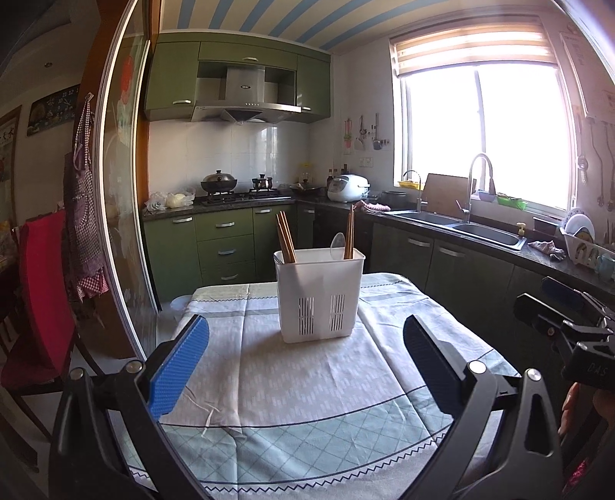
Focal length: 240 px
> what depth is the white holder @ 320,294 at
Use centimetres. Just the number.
37.8
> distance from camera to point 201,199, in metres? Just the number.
1.949
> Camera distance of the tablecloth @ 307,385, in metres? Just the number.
0.310
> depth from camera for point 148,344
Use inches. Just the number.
39.8
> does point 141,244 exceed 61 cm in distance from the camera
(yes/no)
yes
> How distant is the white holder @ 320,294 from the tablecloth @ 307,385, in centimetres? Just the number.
14.7
